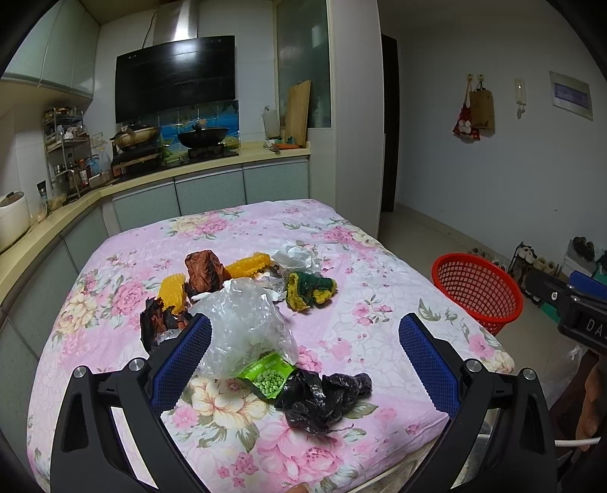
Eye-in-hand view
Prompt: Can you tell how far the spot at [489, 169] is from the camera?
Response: Roughly 138.2 centimeters

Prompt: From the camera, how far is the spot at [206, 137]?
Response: Roughly 112.5 centimeters

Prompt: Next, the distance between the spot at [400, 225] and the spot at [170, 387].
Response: Roughly 236.8 centimeters

